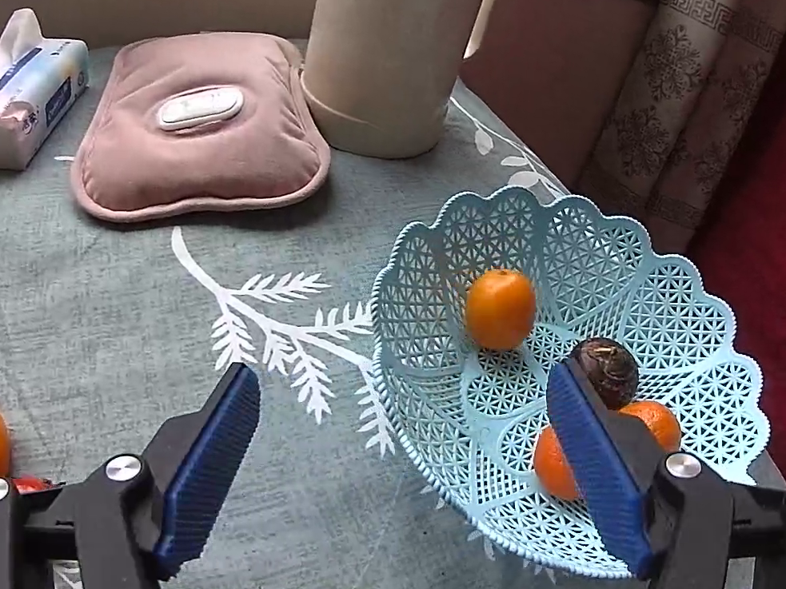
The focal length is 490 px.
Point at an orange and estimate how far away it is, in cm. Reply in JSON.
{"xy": [503, 297], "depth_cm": 24.1}
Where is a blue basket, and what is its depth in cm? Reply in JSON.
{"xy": [468, 409], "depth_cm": 23.3}
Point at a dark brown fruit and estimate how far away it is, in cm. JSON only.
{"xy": [609, 366], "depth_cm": 23.6}
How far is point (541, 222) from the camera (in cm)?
28.9
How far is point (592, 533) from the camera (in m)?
0.177
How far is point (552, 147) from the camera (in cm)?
91.7
